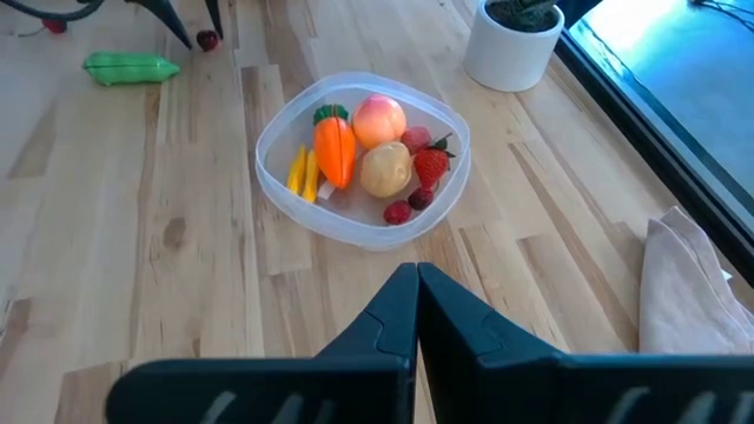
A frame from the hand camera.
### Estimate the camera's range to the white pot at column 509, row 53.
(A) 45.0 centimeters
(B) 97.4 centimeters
(A) 45.0 centimeters

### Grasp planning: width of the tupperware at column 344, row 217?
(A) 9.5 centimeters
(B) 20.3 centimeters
(B) 20.3 centimeters

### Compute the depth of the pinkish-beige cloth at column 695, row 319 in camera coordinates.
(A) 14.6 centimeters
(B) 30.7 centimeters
(B) 30.7 centimeters

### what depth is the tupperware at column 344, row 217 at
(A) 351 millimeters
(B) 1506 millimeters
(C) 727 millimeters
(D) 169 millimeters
(A) 351 millimeters

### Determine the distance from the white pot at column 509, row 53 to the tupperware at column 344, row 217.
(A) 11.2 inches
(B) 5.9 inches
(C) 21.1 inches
(A) 11.2 inches

